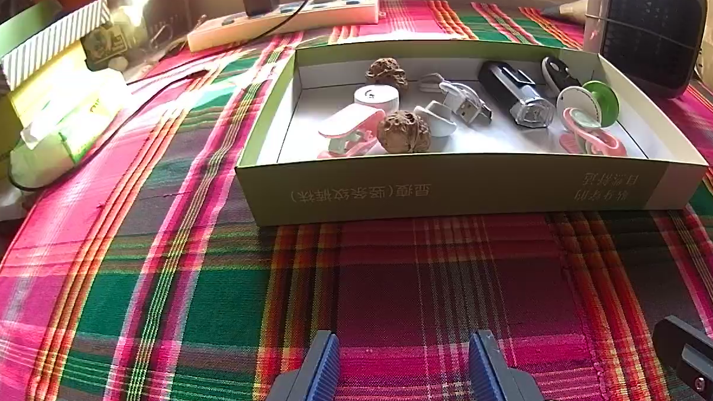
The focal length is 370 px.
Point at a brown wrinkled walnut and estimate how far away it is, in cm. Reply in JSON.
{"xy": [401, 133], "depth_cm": 17.3}
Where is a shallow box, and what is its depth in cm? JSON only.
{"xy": [499, 165], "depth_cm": 14.2}
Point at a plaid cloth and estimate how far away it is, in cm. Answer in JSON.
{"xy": [141, 301], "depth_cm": 13.9}
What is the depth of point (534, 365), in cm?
12.2
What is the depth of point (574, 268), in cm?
14.8
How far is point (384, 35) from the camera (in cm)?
33.3
